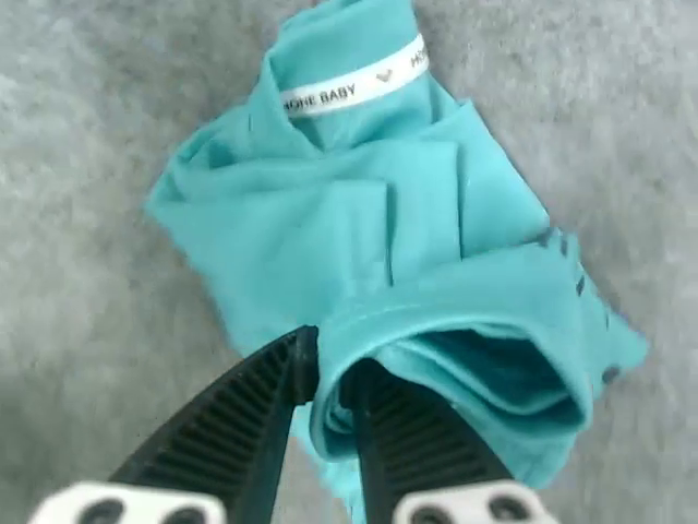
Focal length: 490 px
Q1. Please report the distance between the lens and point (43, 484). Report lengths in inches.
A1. I'd estimate 8 inches.

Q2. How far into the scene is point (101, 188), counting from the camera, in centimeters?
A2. Close to 20 centimeters.

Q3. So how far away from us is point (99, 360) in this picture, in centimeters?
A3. The depth is 21 centimeters.

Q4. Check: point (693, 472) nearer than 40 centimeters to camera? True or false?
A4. true

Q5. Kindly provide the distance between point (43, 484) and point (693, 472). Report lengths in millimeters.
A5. I get 293 millimeters.

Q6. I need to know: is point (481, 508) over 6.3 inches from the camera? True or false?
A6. false

